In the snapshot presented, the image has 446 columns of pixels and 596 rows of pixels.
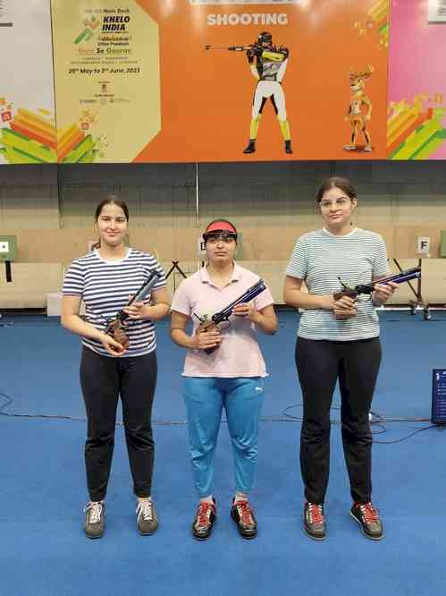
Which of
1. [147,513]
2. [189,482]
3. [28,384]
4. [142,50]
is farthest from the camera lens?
[142,50]

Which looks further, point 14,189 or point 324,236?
point 14,189

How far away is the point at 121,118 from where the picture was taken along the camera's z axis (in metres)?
7.29

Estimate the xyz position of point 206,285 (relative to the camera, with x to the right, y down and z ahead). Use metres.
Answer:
(-0.08, -0.05, 2.18)

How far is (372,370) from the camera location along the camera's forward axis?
7.12ft

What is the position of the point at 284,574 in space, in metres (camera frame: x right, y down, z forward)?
(0.25, 1.13, 2.00)

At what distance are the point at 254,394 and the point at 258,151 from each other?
5848mm

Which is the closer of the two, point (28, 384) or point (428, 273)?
point (28, 384)

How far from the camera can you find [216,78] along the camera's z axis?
7168mm

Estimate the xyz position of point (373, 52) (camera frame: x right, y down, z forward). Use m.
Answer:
(2.18, -3.56, 7.10)

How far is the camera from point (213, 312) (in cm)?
216

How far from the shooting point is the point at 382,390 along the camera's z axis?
4344mm

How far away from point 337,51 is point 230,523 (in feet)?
22.5

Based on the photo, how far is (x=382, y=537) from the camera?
224 centimetres

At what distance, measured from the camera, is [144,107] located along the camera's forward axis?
23.7 ft

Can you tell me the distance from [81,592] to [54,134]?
265 inches

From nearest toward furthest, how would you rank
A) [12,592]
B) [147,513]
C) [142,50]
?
[12,592]
[147,513]
[142,50]

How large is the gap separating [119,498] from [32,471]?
0.65m

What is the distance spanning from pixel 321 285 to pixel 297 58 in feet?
19.8

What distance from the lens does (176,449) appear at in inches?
126

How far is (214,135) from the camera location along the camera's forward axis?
7348 millimetres

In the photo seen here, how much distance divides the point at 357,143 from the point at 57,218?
506 centimetres

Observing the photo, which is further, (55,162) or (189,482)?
(55,162)
